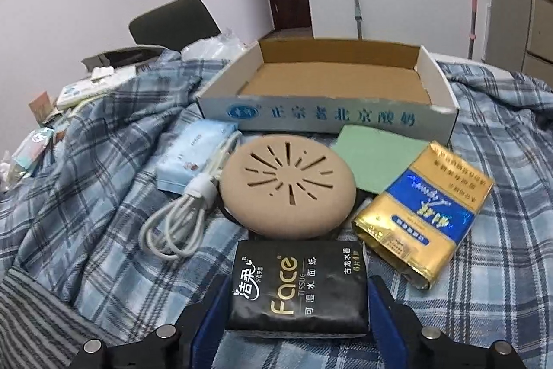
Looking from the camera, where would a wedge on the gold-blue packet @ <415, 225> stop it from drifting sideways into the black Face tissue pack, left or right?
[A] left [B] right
[A] left

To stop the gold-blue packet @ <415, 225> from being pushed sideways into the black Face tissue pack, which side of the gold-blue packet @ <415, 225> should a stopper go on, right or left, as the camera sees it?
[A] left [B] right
[A] left

